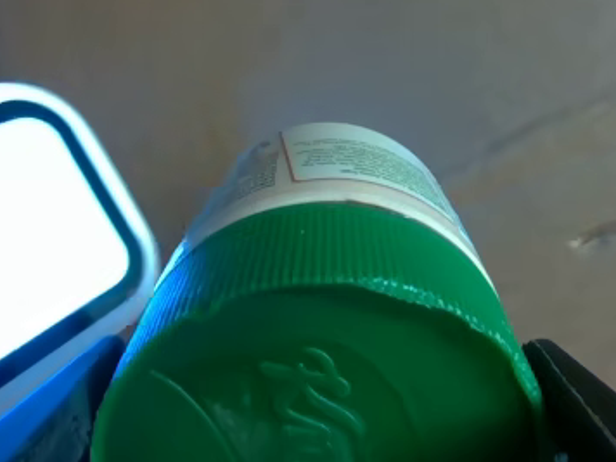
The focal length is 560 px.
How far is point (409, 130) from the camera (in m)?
0.214
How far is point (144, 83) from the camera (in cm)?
25.2
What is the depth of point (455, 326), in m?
0.070
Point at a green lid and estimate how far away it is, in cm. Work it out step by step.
Position in the image: (322, 362)
Endpoints: (132, 340), (514, 340)
Span in pixels = 514 - 132 = 382 px
Actual span ≈ 4.9 cm
Distance from the camera = focal length * actual span / span in pixels = 560 * 4.9 / 382 = 7.2 cm
